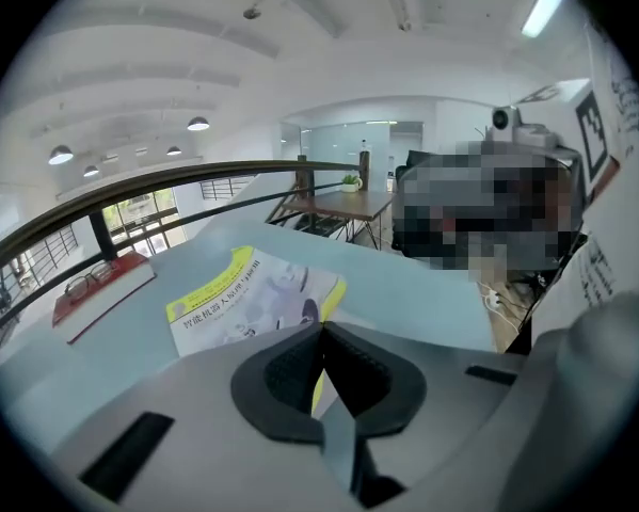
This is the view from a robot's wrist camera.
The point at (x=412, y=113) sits 2.616 metres from the camera.
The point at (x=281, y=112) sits 2.845 metres from the camera.
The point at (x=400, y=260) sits 0.346 metres from the camera.
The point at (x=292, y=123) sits 3.842 metres from the camera.
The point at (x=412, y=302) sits 0.240 metres from the camera.
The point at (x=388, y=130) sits 3.261 metres from the camera.
